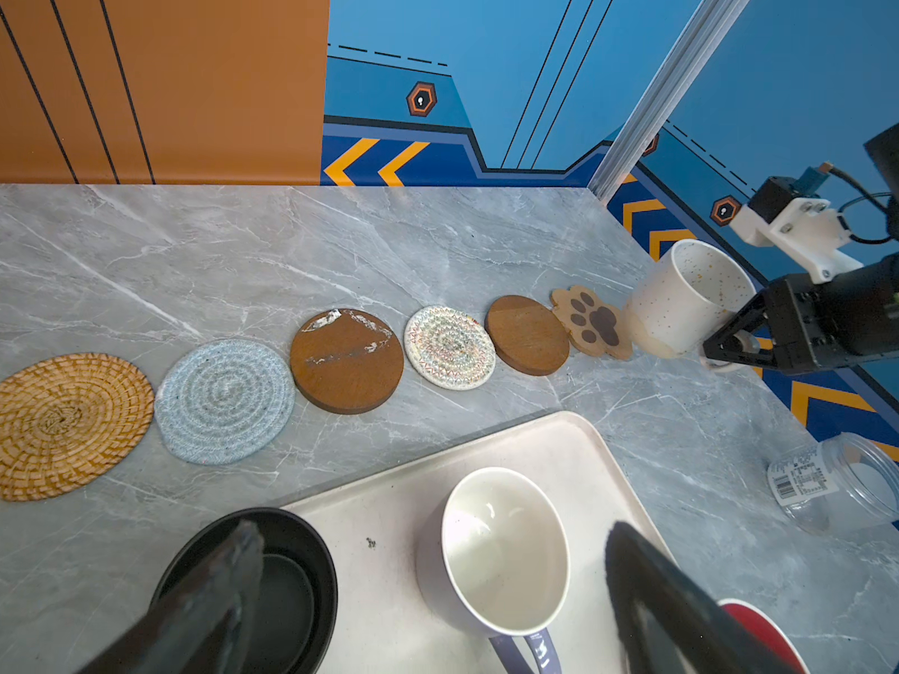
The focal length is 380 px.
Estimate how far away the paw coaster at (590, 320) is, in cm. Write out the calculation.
Actual size: about 11.1 cm
Opposite edges: (571, 287), (613, 357)
Size in pixels = sqrt((613 - 571)^2 + (357 - 287)^2) = 82 px
Distance from the camera = focal length * actual size / size in pixels = 380 * 11.1 / 82 = 51.4 cm
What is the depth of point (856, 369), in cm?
52.9
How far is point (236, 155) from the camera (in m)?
0.48
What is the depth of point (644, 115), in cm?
70.9
